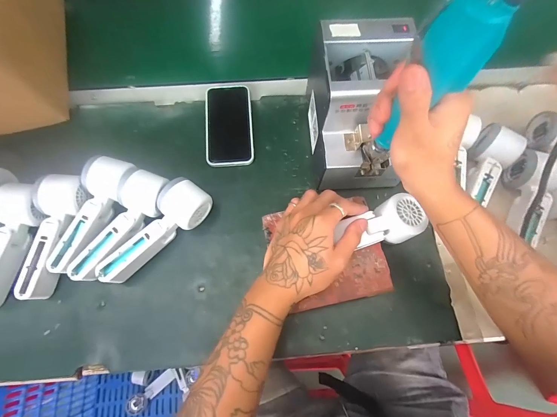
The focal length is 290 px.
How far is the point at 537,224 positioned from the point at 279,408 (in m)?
0.48

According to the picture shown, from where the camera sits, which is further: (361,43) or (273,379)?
(273,379)

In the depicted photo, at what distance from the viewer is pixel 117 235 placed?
15.09 inches

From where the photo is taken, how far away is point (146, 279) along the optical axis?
0.41 meters

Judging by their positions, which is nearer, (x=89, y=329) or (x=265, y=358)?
(x=265, y=358)

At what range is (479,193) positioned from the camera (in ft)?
1.34

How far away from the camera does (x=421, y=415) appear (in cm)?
47.0

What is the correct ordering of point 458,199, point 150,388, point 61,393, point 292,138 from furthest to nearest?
point 150,388, point 61,393, point 292,138, point 458,199

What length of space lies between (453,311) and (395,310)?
80 millimetres

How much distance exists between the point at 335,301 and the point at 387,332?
0.09 meters

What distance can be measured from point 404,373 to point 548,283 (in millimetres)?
318

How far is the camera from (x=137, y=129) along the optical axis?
1.566 feet

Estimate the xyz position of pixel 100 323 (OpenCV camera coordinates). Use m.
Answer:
(-0.234, 0.151, 0.386)

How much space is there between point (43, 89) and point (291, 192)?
396mm

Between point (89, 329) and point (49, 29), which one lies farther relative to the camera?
point (49, 29)

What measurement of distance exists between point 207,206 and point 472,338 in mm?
395

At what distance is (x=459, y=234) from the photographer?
0.30m

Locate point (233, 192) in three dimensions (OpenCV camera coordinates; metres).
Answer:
(-0.069, -0.024, 0.447)

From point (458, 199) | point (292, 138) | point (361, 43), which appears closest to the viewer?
point (458, 199)

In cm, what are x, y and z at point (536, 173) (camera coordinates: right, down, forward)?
(36.7, -5.0, 41.7)

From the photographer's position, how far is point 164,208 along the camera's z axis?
0.40 m

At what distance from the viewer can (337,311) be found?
0.39 m

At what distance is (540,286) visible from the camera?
277 mm
